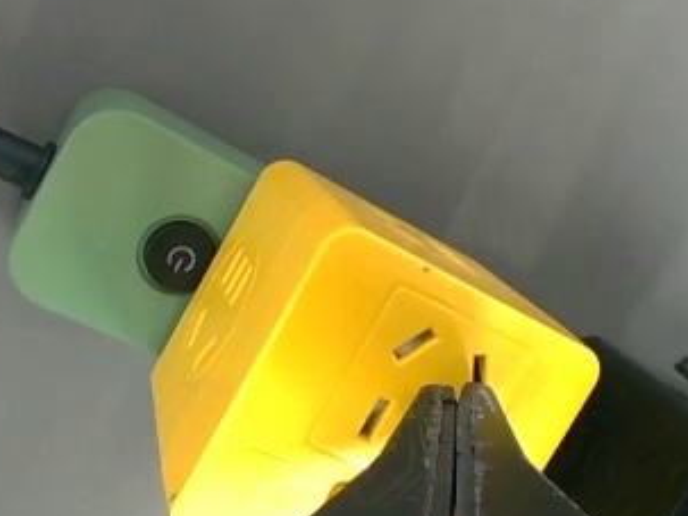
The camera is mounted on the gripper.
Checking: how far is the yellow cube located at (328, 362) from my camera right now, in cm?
Roughly 14.4 cm.
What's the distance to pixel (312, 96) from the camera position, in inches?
8.7 in, roughly.
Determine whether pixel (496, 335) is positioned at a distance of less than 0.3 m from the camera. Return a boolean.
True
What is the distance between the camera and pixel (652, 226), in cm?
About 25.3 cm from the camera.
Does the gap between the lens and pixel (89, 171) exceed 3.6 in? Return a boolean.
True
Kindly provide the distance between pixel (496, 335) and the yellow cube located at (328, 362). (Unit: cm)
About 2.9 cm apart.
